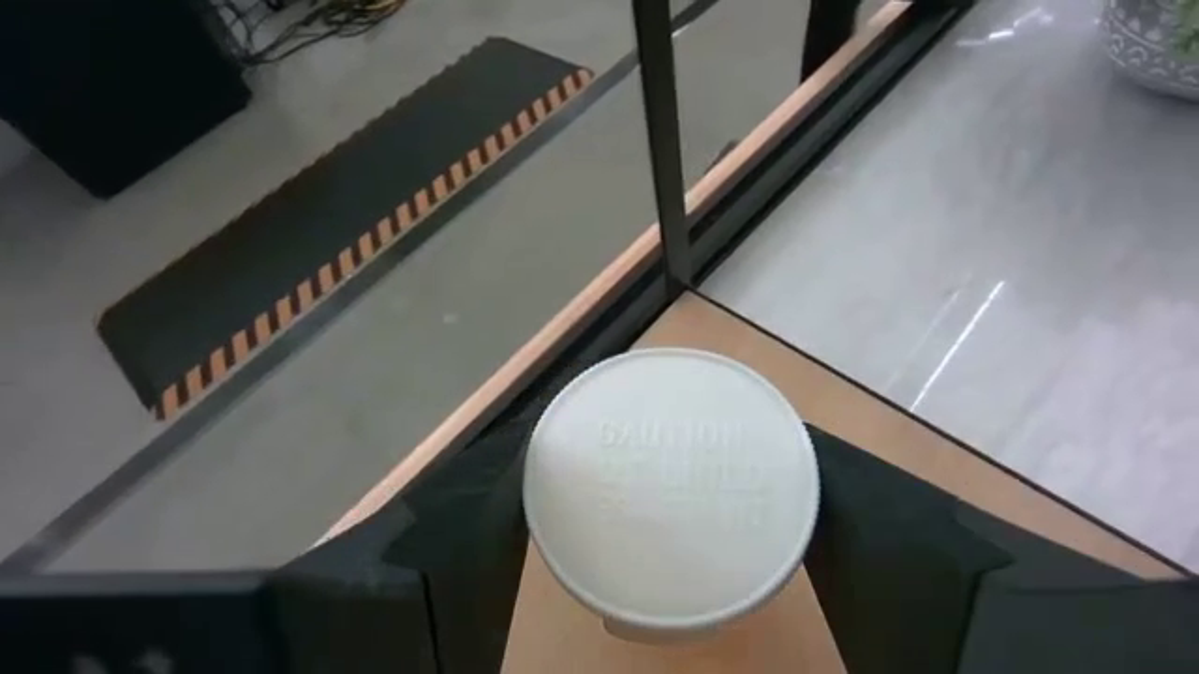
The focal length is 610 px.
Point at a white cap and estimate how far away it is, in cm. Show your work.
Location: (671, 480)
Edge pixels: (525, 489), (817, 489)
Size in the image = 817 - 525 = 292 px
Physical size: about 4.2 cm
Depth = focal length * physical size / size in the image = 610 * 4.2 / 292 = 8.8 cm
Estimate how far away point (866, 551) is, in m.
0.078
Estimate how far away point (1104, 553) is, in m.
0.146
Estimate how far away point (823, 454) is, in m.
0.091
